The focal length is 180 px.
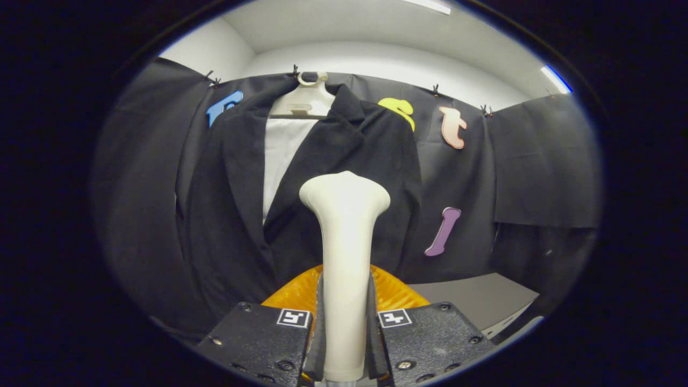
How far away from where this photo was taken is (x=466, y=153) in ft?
2.195

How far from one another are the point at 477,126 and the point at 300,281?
1050mm

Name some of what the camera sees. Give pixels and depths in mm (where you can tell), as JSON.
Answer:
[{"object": "black jacket", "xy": [236, 215], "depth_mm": 190}, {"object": "cream hanger", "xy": [307, 99]}, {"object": "garment steamer", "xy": [345, 242], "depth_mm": 117}]

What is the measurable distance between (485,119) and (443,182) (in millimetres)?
575

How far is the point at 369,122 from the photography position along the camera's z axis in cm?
23.1

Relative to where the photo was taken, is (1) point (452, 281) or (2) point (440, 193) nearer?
(1) point (452, 281)

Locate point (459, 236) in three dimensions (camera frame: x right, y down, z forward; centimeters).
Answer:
(54.1, 20.1, 71.4)

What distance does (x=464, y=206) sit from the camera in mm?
704

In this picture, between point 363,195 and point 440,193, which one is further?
point 440,193

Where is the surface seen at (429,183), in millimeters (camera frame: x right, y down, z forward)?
(332, -83, 665)

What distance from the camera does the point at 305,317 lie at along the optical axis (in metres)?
0.061

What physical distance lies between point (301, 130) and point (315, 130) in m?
0.024

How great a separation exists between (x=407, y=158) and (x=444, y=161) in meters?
0.551

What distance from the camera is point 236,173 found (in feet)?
0.623

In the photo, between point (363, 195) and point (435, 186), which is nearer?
point (363, 195)

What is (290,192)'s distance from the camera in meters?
0.190

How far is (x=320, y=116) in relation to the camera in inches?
8.45

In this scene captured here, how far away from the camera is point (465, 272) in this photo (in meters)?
0.705
